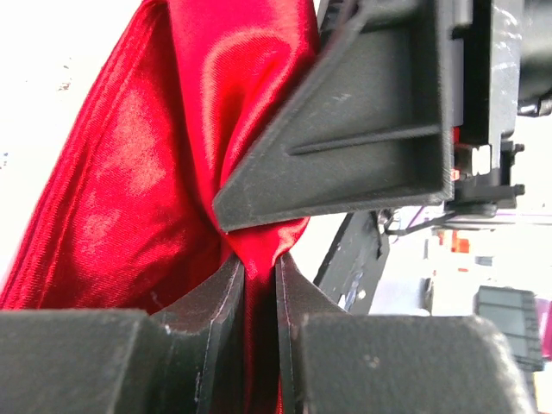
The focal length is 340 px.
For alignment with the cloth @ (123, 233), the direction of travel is left.
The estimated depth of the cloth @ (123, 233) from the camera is 11.8cm.
